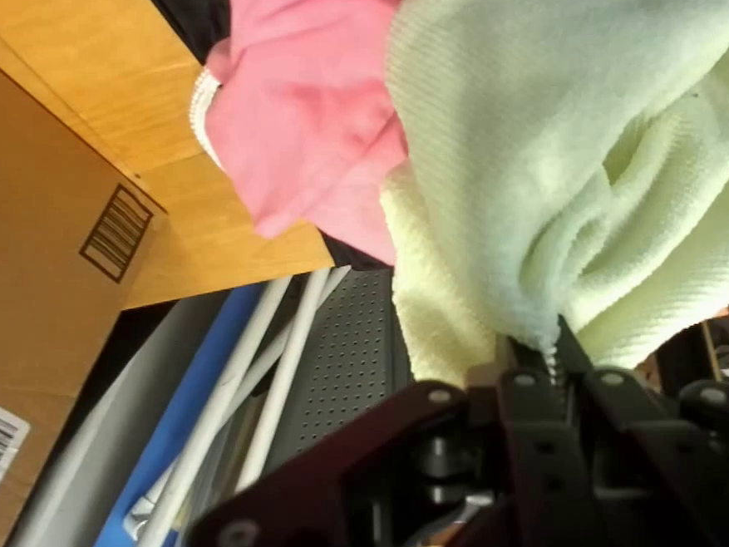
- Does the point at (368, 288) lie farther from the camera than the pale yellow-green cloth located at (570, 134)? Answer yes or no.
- yes
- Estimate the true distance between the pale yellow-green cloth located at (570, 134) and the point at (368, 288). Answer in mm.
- approx. 1122 mm
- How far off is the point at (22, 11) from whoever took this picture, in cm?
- approx. 42.4 cm
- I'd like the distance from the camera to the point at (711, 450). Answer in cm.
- approx. 9.2 cm
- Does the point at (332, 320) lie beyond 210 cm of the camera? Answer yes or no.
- no
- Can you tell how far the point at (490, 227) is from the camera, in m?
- approx. 0.142 m
